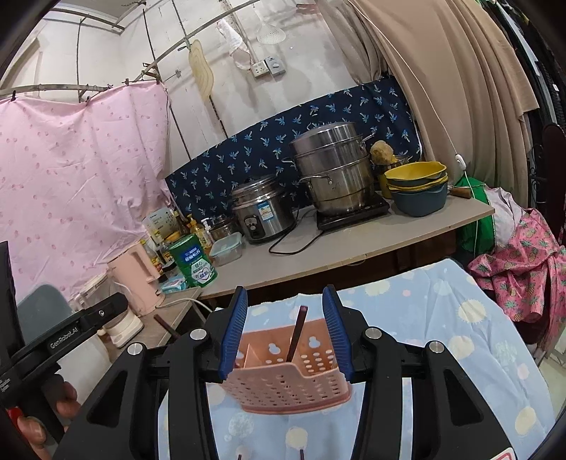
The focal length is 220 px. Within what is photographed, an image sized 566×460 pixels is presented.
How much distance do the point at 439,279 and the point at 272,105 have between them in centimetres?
113.9

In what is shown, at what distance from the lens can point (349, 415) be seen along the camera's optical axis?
0.228 meters

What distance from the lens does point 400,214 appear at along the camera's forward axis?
711 millimetres

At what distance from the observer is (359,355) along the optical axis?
68 millimetres

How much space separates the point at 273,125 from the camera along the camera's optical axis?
1004mm

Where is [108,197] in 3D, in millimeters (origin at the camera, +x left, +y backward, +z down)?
(836, -778, -190)

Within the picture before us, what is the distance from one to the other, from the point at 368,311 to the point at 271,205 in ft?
2.009

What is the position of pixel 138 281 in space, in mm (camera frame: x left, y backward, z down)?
(520, -645, 154)

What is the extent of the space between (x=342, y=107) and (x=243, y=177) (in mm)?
644

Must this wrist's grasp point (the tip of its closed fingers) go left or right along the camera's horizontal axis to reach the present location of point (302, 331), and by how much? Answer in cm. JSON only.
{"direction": "right", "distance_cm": 2.3}

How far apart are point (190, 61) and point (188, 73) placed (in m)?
0.185

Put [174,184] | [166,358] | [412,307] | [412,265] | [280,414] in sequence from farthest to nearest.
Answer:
[174,184], [412,265], [412,307], [280,414], [166,358]

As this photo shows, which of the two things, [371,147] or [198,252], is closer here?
[198,252]

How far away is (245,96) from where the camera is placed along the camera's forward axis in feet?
3.463

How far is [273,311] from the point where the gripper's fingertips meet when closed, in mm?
429

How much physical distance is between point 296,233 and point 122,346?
2.637 feet

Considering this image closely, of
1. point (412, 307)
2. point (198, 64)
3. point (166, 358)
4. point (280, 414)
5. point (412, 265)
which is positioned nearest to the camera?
point (166, 358)

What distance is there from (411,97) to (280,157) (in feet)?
2.412

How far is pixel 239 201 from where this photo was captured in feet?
3.011

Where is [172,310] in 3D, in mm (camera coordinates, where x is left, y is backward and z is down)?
(370, -632, 239)

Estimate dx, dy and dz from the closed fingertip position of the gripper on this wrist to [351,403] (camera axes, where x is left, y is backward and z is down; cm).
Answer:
(-9.9, -11.9, 21.0)

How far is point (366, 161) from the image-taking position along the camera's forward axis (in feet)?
2.406

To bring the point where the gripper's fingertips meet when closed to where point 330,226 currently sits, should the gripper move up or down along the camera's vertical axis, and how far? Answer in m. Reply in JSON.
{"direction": "up", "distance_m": 0.080}

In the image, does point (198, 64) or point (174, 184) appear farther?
point (174, 184)

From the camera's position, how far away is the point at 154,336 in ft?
1.689

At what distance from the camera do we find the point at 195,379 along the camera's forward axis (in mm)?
54

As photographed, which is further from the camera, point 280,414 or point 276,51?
point 276,51
